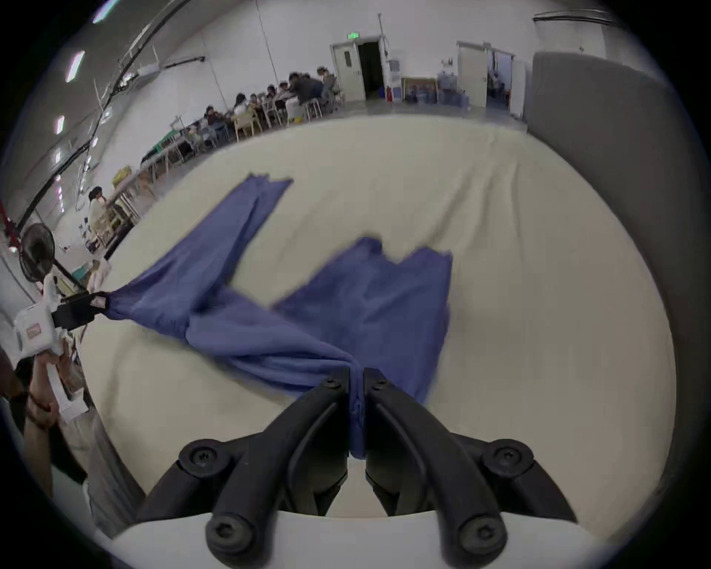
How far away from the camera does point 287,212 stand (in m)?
0.366

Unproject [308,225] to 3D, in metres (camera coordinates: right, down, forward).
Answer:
(-0.076, -0.096, 0.329)

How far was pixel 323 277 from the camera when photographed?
9.94 inches

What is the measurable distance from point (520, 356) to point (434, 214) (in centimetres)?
23.5

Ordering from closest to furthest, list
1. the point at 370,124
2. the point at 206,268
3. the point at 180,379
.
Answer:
the point at 180,379
the point at 206,268
the point at 370,124

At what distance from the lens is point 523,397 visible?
0.142 m

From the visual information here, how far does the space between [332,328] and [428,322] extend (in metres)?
0.095

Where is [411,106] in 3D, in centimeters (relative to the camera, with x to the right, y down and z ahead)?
(137.0, -436.6, 382.5)

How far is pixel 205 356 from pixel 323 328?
0.176 m

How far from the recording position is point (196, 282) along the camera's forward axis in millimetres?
268

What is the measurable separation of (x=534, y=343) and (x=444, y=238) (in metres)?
0.179

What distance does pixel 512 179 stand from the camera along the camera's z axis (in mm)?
357

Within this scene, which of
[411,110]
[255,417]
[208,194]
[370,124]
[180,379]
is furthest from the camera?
[411,110]

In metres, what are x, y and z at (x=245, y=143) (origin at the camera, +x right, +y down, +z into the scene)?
(-0.683, -0.879, 1.002)

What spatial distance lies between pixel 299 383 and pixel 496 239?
1.006 ft

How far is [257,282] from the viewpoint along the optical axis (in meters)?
0.263

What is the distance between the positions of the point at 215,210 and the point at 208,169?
707 mm

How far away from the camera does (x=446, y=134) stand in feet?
1.863

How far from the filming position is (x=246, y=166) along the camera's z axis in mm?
636

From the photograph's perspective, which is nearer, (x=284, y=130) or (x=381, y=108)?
(x=284, y=130)

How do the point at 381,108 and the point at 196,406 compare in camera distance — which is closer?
the point at 196,406

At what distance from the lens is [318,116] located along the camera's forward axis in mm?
3816

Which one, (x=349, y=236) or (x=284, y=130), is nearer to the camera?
(x=349, y=236)
